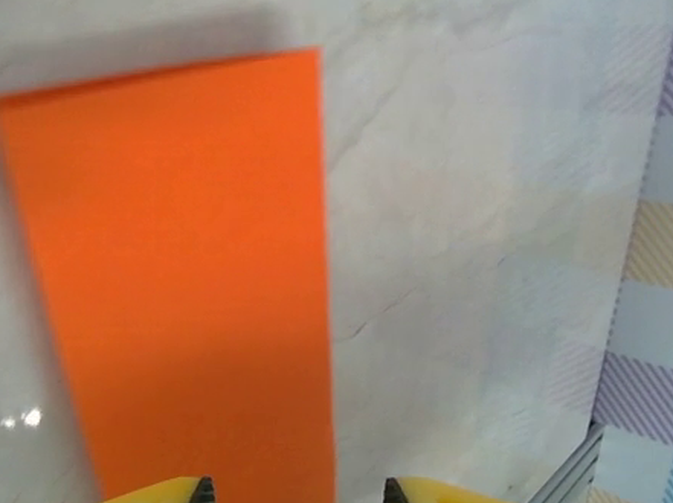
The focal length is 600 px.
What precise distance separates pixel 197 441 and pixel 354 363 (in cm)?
9.3

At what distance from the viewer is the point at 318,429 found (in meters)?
0.24

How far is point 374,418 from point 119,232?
6.98 inches

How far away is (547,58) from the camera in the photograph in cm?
35.5

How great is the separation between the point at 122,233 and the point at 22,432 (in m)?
0.06

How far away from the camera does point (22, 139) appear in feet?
0.42

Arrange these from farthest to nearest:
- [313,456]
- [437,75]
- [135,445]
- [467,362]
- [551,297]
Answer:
[551,297], [467,362], [437,75], [313,456], [135,445]

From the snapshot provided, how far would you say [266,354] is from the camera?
202 millimetres

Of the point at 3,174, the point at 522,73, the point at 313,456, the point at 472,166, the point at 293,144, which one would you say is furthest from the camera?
the point at 522,73

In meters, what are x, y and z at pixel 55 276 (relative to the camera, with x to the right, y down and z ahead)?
(-0.068, 0.006, 0.140)

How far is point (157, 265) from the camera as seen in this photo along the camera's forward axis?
16.1 centimetres

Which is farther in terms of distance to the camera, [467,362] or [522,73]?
[467,362]

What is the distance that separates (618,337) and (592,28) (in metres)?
0.41

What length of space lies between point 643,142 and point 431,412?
37.0 centimetres

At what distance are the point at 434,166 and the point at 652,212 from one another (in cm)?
48.2

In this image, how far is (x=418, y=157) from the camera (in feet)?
0.88

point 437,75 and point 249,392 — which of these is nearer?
point 249,392

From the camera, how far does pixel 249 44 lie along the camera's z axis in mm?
181

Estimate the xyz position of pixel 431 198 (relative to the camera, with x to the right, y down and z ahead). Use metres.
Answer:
(0.044, -0.024, 0.285)

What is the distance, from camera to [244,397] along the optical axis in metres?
0.20

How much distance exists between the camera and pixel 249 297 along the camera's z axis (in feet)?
0.62

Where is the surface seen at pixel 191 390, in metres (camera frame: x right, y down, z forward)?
(-0.045, 0.043, 0.181)

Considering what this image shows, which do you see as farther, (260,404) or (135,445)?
(260,404)
